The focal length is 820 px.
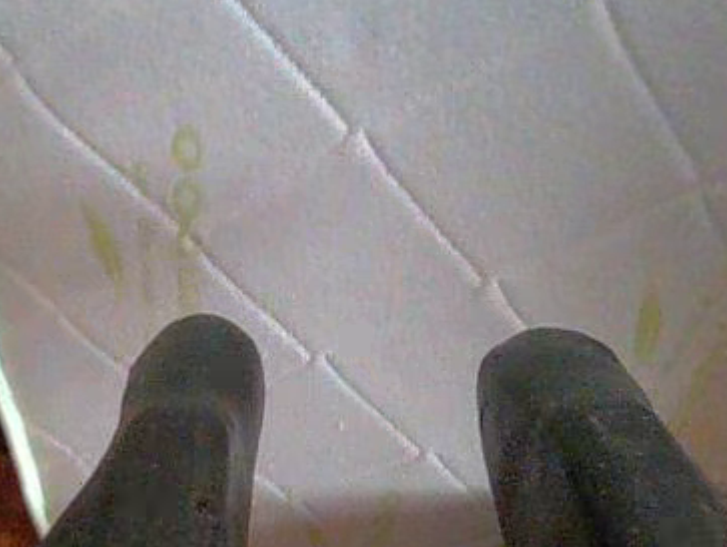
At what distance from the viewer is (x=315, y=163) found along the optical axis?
34.7 cm

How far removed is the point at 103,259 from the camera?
0.391 m

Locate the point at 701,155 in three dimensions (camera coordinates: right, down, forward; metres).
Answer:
(0.134, -0.047, 0.336)

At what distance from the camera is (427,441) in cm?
47.4

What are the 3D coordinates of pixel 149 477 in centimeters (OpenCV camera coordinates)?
(-1.7, 1.6, 6.4)

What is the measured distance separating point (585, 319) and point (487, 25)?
160 millimetres

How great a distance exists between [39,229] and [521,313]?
0.770 ft

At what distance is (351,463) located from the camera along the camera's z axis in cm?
49.2

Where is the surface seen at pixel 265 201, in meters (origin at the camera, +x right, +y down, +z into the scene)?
(-0.044, -0.032, 0.362)

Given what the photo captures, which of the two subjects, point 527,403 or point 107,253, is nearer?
point 527,403

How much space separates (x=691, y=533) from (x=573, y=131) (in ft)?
0.933

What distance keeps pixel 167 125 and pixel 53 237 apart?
0.301 feet

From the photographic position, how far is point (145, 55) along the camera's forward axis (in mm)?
317

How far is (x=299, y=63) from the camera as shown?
31.7cm

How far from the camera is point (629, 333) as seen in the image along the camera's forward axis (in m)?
0.405

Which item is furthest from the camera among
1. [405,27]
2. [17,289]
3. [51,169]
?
[17,289]

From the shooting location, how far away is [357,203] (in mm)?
360

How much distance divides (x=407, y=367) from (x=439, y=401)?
3.3 cm

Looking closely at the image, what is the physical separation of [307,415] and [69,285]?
0.151 m

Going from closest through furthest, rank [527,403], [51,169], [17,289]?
[527,403] → [51,169] → [17,289]

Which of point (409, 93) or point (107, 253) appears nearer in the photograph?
point (409, 93)

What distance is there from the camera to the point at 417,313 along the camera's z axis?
40.4cm

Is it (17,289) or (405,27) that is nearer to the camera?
(405,27)
